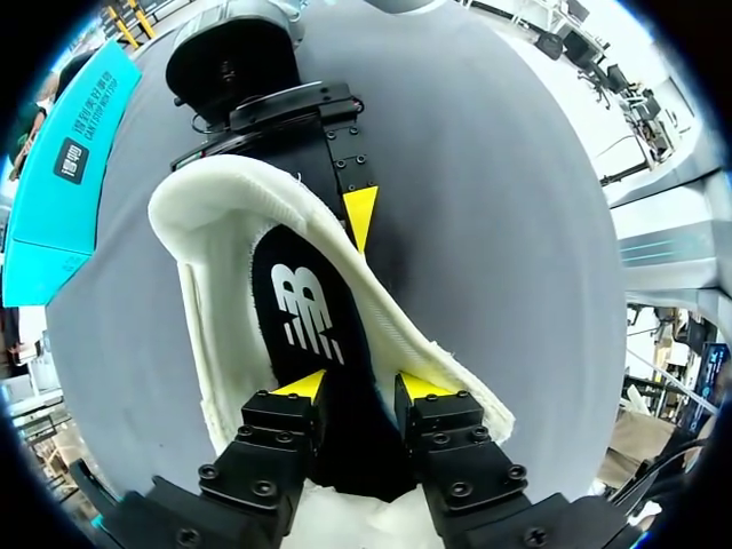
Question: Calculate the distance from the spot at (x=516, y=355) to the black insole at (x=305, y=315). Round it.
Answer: My estimate is 17 cm.

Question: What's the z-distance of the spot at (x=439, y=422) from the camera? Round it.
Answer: Approximately 7 cm.

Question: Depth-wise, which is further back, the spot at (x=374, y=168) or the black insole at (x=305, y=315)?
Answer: Farther: the spot at (x=374, y=168)

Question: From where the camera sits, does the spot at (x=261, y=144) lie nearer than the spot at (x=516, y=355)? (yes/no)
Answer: Yes

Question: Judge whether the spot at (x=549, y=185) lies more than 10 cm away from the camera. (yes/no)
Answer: Yes

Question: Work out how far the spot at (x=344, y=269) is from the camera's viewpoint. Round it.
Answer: Roughly 8 cm.

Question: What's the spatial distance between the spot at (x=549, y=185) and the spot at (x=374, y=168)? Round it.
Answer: Straight line: 19 cm.

